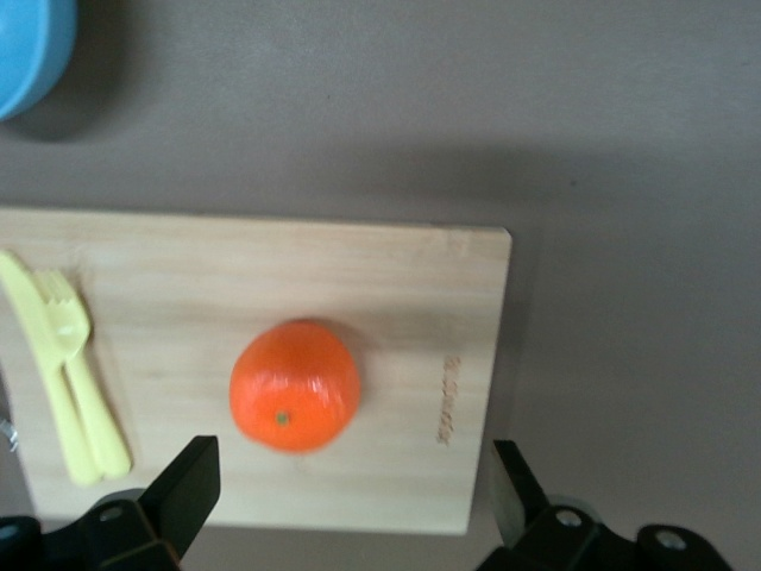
Query: Compute the lateral displacement of the orange located at (294, 381) from the center of the fingertips. Use cm.
Result: Approximately 3.8 cm to the left.
Query: Tell me how to nudge the arm so it's aiming right at the bamboo cutting board located at (178, 290). Use cm.
Result: 11.6 cm to the left and 5.1 cm up to line up with the bamboo cutting board located at (178, 290).
Query: I need the approach-axis distance from the fingertips to the bamboo cutting board located at (178, 290). Use cm.
Result: 12.3 cm from the fingertips.
